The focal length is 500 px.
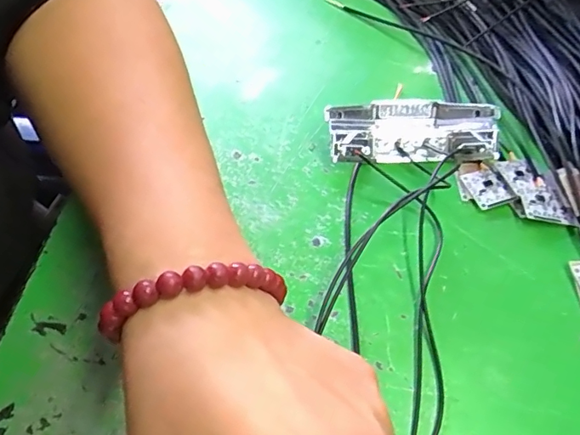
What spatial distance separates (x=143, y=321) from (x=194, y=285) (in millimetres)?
19

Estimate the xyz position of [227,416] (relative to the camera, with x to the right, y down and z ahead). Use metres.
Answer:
(-0.017, 0.055, 0.139)

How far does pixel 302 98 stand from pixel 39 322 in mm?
203

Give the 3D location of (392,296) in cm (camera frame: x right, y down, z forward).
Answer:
(5.0, 3.9, 24.5)

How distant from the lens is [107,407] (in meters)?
0.218

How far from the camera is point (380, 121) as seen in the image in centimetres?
30.1

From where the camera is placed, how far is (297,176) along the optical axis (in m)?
0.291

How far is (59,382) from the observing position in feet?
0.730

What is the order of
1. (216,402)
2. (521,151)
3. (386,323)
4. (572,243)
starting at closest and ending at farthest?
(216,402) < (386,323) < (572,243) < (521,151)

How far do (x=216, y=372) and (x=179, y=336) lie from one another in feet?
0.052

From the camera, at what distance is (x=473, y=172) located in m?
0.286

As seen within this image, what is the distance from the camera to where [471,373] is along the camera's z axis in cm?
22.5

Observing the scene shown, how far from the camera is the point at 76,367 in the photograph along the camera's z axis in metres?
0.228

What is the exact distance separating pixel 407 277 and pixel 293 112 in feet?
0.434

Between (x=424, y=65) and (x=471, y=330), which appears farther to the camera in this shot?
(x=424, y=65)

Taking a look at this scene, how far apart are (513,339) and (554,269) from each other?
48 mm

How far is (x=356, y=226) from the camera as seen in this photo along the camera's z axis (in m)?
0.269

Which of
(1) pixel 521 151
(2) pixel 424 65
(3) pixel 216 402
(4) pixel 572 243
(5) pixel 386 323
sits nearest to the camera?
(3) pixel 216 402

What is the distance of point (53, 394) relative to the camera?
0.719 ft

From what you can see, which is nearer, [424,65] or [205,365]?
[205,365]

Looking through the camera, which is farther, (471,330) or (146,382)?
(471,330)

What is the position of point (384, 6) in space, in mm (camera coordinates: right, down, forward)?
(73, -163, 387)

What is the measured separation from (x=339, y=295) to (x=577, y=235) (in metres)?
0.132
